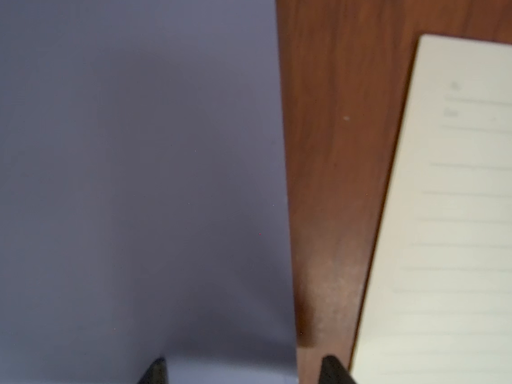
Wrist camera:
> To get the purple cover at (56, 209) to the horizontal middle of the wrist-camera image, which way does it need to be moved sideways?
Right
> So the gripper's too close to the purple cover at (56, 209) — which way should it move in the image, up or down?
Down
